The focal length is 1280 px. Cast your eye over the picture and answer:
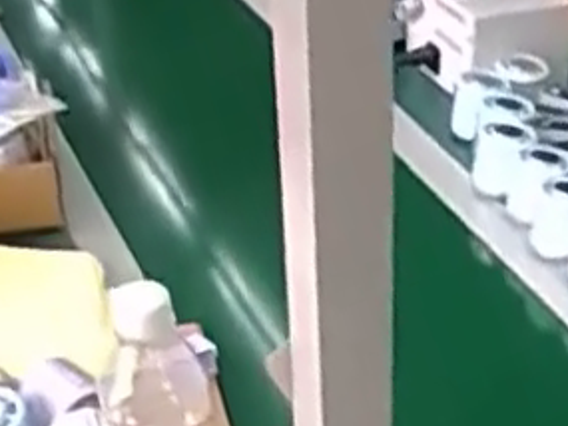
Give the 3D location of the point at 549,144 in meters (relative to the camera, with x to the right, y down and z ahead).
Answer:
(0.254, -0.066, 1.223)

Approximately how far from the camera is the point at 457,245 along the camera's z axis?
1255 mm

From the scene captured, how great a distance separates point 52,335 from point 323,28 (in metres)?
0.648

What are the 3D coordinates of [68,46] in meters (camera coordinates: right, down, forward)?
(-0.269, -0.208, 1.675)

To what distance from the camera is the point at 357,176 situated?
585 millimetres

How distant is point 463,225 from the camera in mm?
1243

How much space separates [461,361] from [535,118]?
0.827ft

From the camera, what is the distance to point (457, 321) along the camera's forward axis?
126.2 cm

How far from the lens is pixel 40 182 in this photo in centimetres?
112.7

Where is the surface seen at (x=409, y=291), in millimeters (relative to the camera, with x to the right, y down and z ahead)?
(127, 80, 1297)

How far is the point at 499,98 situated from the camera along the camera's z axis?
1.280 metres

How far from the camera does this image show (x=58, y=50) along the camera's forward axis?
1653 millimetres

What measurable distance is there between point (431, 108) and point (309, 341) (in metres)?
0.758

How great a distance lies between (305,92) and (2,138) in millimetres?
623

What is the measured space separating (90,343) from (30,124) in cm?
20.4

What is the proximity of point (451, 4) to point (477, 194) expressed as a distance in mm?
279

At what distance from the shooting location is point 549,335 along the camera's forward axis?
1166 millimetres

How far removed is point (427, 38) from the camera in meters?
1.479
